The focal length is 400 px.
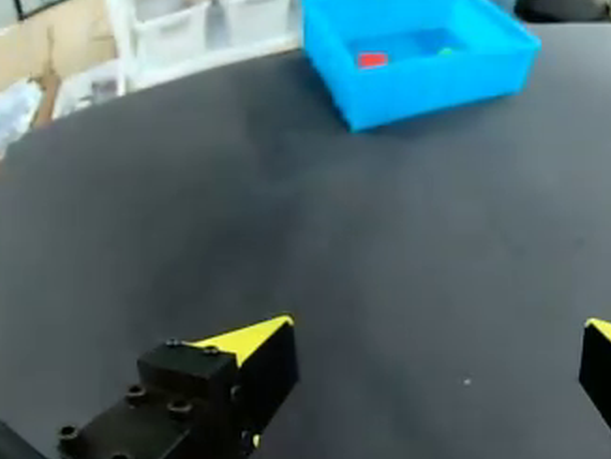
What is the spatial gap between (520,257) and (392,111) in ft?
0.60

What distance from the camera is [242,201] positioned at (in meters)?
0.33

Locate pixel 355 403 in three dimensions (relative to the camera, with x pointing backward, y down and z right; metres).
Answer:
(-0.238, 0.112, 0.025)

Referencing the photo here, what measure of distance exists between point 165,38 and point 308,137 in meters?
1.26

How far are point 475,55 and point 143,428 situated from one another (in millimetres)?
384

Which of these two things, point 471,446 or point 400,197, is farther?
point 400,197

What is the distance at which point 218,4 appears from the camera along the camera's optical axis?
1.33m

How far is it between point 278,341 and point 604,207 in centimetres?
35.0

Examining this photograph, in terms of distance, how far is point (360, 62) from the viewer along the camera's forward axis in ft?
1.25

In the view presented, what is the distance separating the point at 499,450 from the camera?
0.21m

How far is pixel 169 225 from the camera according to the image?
1.049 ft

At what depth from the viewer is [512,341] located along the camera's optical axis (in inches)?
9.71

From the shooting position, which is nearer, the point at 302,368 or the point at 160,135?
the point at 302,368

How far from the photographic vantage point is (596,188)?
0.31 metres

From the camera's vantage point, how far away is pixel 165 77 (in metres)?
1.42

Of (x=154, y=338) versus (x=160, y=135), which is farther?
(x=160, y=135)

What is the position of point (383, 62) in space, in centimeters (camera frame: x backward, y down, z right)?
(-37.7, -17.2, 7.4)

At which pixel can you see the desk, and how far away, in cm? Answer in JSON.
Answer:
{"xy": [422, 265], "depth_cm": 28.7}
